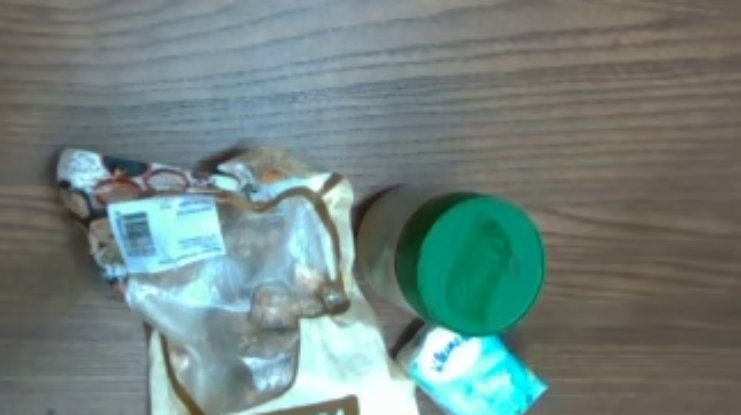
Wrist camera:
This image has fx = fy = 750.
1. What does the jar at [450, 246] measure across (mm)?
61 mm wide.
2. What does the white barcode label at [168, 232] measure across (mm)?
48 mm wide.
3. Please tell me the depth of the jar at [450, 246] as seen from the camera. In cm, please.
About 33.9 cm.
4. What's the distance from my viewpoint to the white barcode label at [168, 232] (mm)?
347 mm, roughly.
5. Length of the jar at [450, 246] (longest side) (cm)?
10.2 cm.
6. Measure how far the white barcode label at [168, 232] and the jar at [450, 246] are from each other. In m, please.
It comes to 0.130 m.
